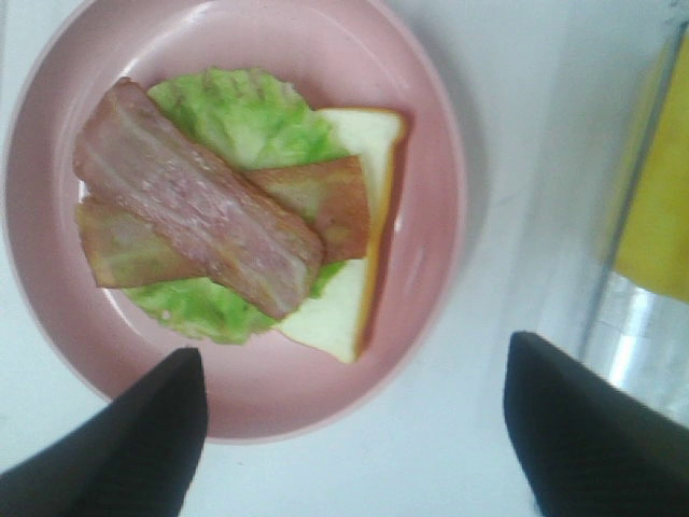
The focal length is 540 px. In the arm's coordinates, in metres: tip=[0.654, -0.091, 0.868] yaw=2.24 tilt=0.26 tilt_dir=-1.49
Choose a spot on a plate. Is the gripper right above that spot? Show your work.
Plate: pixel (346, 53)
Where the gripper would land: (399, 250)
Offset right in the image ≈ -0.027 m
Offset up in the image ≈ 0.084 m
Image right, in the arm's axes = (cos(yaw), sin(yaw)) = (cos(2.24), sin(2.24)) = (-0.620, 0.784)
Image up, in the arm's axes = (-sin(yaw), cos(yaw)) = (-0.784, -0.620)
Move = offset right × image right + offset up × image up = -0.027 × (-0.620, 0.784) + 0.084 × (-0.784, -0.620) = (-0.049, -0.073) m
Goal = tip + move = (0.654, -0.091) + (-0.049, -0.073) = (0.605, -0.164) m
Length of the move = √((-0.049)² + (-0.073)²) = 0.088 m
Lined up (within 0.02 m)? 0.088 ≥ 0.02, so no
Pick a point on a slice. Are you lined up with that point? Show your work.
Slice: pixel (331, 322)
Where the gripper would land: (399, 250)
Offset right in the image ≈ -0.027 m
Offset up in the image ≈ -0.029 m
Image right, in the arm's axes = (cos(yaw), sin(yaw)) = (cos(2.24), sin(2.24)) = (-0.620, 0.784)
Image up, in the arm's axes = (-sin(yaw), cos(yaw)) = (-0.784, -0.620)
Move = offset right × image right + offset up × image up = -0.027 × (-0.620, 0.784) + (-0.029) × (-0.784, -0.620) = (0.039, -0.003) m
Goal = tip + move = (0.654, -0.091) + (0.039, -0.003) = (0.693, -0.094) m
Length of the move = √(0.039² + (-0.003)²) = 0.039 m
Lined up (within 0.02 m)? 0.039 ≥ 0.02, so no
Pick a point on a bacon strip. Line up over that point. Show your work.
Bacon strip: pixel (135, 161)
Where the gripper would land: (399, 250)
Offset right in the image ≈ -0.110 m
Offset up in the image ≈ 0.038 m
Image right, in the arm's axes = (cos(yaw), sin(yaw)) = (cos(2.24), sin(2.24)) = (-0.620, 0.784)
Image up, in the arm's axes = (-sin(yaw), cos(yaw)) = (-0.784, -0.620)
Move = offset right × image right + offset up × image up = -0.110 × (-0.620, 0.784) + 0.038 × (-0.784, -0.620) = (0.038, -0.110) m
Goal = tip + move = (0.654, -0.091) + (0.038, -0.110) = (0.692, -0.201) m
Length of the move = √(0.038² + (-0.110)²) = 0.116 m
Lined up already (within 0.02 m)? 0.116 ≥ 0.02, so no
